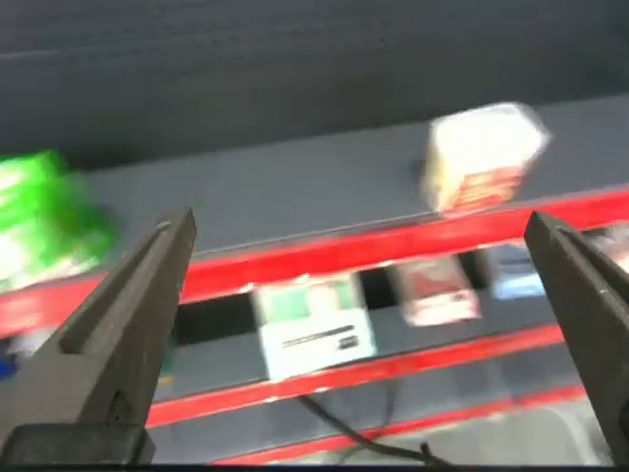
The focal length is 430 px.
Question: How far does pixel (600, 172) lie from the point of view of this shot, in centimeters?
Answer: about 45.0 cm

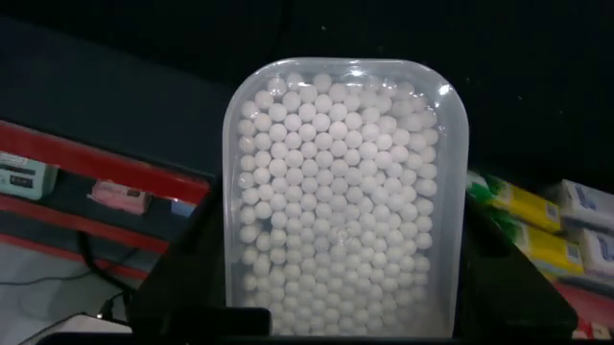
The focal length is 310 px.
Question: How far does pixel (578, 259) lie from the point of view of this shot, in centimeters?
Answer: about 35.3 cm

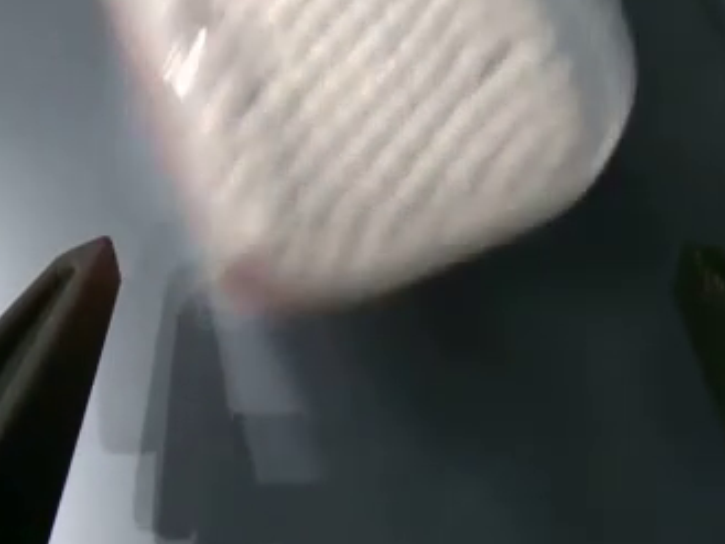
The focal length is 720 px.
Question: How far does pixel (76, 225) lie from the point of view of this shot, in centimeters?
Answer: about 16.3 cm

